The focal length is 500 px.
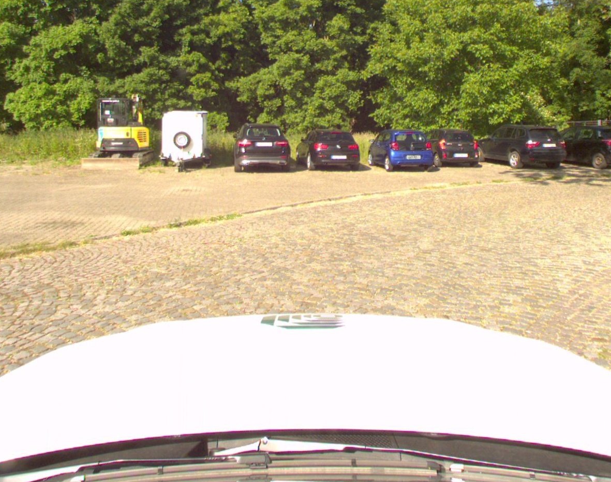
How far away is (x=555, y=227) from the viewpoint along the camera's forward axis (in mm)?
7972

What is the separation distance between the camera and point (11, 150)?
20089 millimetres

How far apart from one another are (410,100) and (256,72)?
443 inches

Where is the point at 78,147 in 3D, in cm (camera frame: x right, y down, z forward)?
(-963, -387, 2074)

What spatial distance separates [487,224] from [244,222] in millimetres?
3839

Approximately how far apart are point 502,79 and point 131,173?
18.9m

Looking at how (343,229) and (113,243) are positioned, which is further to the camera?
(343,229)

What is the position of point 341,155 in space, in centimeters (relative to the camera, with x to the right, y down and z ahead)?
(121, -285, 1681)

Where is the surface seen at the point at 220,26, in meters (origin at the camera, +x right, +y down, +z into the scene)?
(-4.96, -12.07, 27.03)

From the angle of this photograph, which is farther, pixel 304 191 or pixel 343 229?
pixel 304 191

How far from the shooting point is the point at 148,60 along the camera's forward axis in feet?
86.8

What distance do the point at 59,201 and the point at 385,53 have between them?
2117cm

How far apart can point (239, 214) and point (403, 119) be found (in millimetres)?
22496

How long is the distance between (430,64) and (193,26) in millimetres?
13736

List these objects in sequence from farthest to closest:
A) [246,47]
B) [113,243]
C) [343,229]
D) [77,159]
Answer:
[246,47]
[77,159]
[343,229]
[113,243]

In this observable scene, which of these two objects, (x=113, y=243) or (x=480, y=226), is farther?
(x=480, y=226)

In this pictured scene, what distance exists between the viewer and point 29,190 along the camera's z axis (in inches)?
490

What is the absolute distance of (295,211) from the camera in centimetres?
945

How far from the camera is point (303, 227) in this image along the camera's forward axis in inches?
303

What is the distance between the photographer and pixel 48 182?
1365cm

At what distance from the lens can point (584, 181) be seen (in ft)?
49.0

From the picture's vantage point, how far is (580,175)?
1680cm

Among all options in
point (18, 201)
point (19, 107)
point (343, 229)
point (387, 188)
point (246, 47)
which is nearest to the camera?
point (343, 229)
